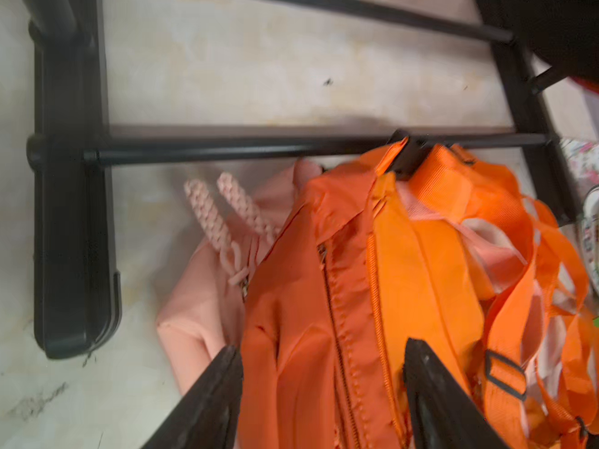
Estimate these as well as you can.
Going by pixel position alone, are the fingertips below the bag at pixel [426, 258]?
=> yes
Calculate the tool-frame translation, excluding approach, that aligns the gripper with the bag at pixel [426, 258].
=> 10.4cm to the right, 9.8cm down
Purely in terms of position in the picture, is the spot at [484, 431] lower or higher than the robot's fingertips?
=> lower
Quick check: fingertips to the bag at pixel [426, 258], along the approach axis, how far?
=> 17.3cm
